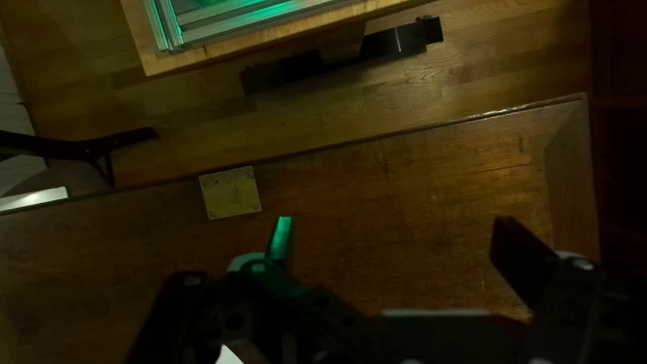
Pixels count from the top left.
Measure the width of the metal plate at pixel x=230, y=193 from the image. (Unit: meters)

0.079

